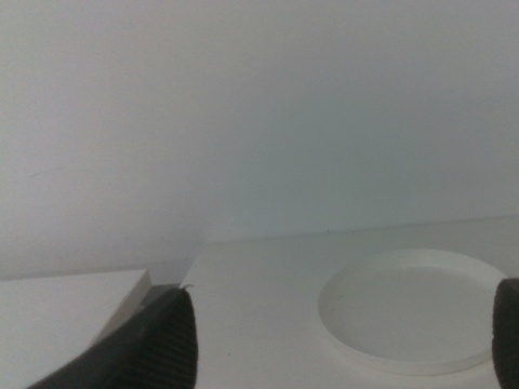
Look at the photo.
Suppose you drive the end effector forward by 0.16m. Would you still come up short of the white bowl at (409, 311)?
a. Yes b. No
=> a
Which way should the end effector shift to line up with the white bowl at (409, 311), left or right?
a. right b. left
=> a
